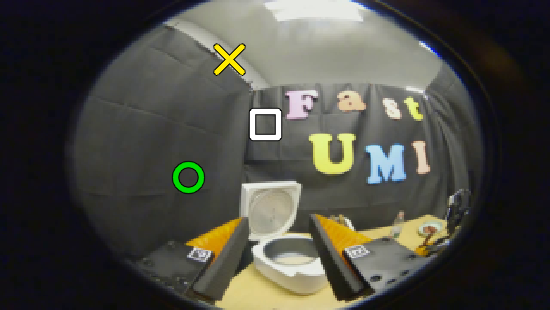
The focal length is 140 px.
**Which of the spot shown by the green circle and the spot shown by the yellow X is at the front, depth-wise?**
the spot shown by the green circle

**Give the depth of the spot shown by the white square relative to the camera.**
111.9 cm

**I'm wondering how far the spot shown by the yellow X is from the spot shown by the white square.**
204.9 cm

